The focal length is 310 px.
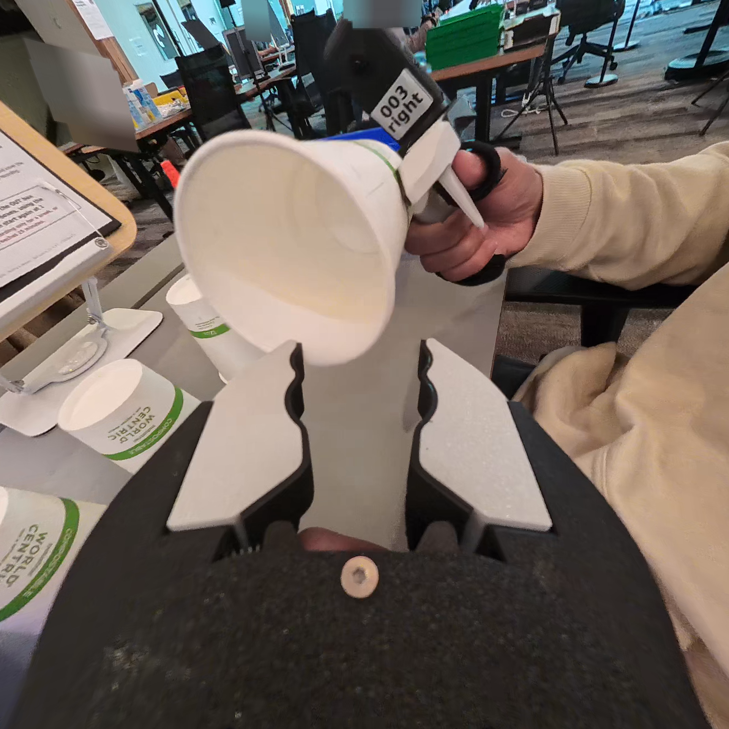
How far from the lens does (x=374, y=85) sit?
222 mm

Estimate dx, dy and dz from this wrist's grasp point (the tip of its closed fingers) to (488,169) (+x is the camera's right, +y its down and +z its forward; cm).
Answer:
(7.7, -11.0, 4.4)

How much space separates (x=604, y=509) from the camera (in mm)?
63

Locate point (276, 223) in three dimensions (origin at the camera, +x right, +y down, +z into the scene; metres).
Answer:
(-0.038, -0.062, 0.134)

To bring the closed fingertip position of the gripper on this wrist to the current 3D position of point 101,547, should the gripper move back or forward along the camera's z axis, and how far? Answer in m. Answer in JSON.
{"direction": "back", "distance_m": 0.087}

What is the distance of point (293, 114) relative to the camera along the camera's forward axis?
130.43 inches

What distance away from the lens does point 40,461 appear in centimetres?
34.8

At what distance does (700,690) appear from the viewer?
0.186m

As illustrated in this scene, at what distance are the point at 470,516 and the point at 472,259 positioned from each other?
0.719ft

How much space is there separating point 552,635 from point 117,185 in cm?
636.8

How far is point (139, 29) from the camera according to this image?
14.516 feet

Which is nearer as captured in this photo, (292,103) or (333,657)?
(333,657)

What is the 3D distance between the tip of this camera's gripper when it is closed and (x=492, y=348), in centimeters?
19.7

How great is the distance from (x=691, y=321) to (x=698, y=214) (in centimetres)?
10.4

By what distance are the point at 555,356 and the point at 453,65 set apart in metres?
1.557

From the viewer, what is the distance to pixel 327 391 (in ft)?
1.023

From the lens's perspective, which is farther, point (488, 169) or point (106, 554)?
point (488, 169)

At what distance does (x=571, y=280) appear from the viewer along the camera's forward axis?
378 millimetres

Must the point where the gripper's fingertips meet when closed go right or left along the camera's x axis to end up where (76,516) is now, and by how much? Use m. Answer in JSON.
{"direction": "left", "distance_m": 0.190}

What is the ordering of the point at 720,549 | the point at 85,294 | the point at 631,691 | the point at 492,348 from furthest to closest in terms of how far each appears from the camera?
the point at 85,294, the point at 492,348, the point at 720,549, the point at 631,691

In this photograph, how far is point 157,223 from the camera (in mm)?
3305

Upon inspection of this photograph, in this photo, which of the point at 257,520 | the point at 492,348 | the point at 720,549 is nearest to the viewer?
the point at 257,520

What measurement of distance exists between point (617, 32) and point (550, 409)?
5.530m

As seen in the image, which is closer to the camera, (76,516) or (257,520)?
(257,520)

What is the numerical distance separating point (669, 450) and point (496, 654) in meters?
0.269

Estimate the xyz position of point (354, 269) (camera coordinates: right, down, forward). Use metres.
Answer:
(-0.004, -0.044, 0.142)

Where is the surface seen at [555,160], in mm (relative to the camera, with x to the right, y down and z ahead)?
(1266, -1352, 2030)
